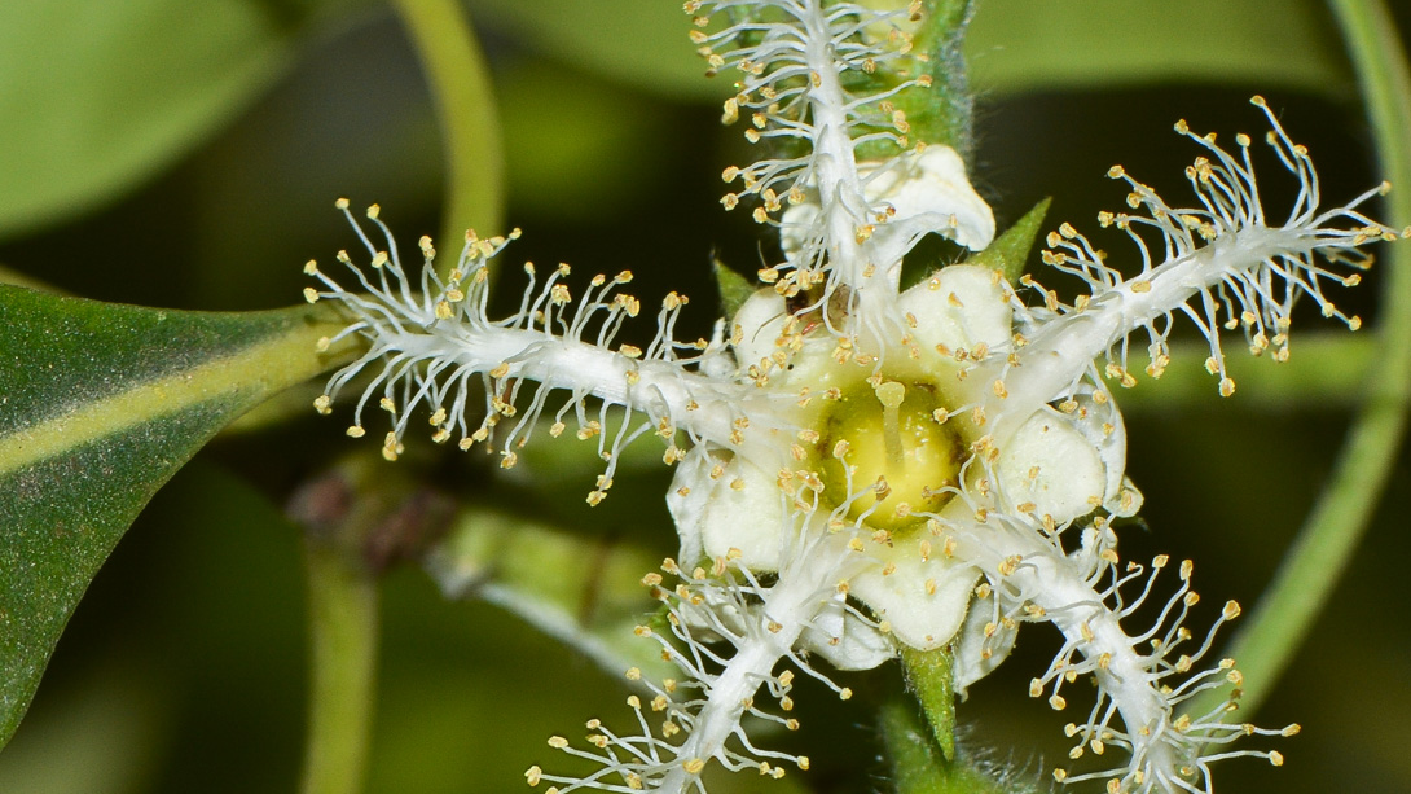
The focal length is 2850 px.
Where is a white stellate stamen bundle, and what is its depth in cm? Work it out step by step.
Position in the image: (870, 439)
Edge pixels: (317, 294), (1233, 612)
Apparent span = sqrt((1233 - 317)^2 + (612 - 294)^2) = 970 px
Physical span ≈ 2.7 cm
Depth = focal length * physical span / apparent span = 2850 * 2.7 / 970 = 7.9 cm
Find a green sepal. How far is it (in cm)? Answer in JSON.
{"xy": [945, 45], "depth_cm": 7.9}
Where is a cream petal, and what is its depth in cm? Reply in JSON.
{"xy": [909, 202], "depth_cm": 7.9}
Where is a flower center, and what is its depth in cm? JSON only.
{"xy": [888, 453], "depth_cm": 8.4}
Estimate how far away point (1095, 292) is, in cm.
8.2
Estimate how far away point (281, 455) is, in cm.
8.7
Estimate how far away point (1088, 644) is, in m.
0.080
